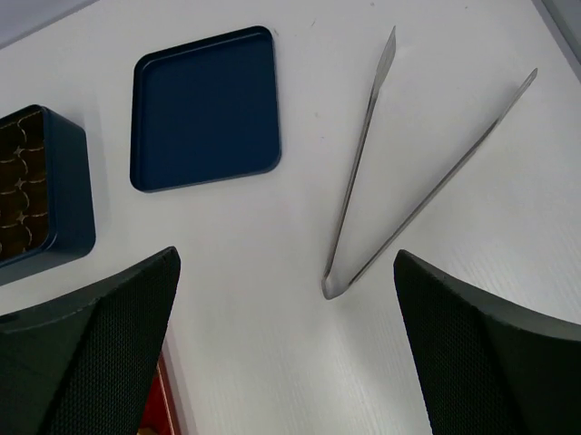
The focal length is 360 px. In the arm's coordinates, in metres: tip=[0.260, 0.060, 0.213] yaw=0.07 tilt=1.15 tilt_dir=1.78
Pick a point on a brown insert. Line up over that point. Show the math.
Brown insert: pixel (23, 156)
Where the gripper would land: (349, 288)
Gap right in the picture ≈ -0.389 m
Gap up in the picture ≈ 0.161 m
Picture right, in the arm's axes = (cos(yaw), sin(yaw)) = (cos(0.07), sin(0.07)) = (0.998, 0.070)
Picture up, in the arm's axes = (-sin(yaw), cos(yaw)) = (-0.070, 0.998)
Move = gap right * picture right + gap up * picture up = -0.389 * (0.998, 0.070) + 0.161 * (-0.070, 0.998) = (-0.399, 0.133) m
New position = tip + move = (0.260, 0.060) + (-0.399, 0.133) = (-0.139, 0.193) m
Length of the move = sqrt((-0.399)^2 + 0.133^2) = 0.421 m
Lined up before moving (within 0.02 m)? 0.421 >= 0.02, so no
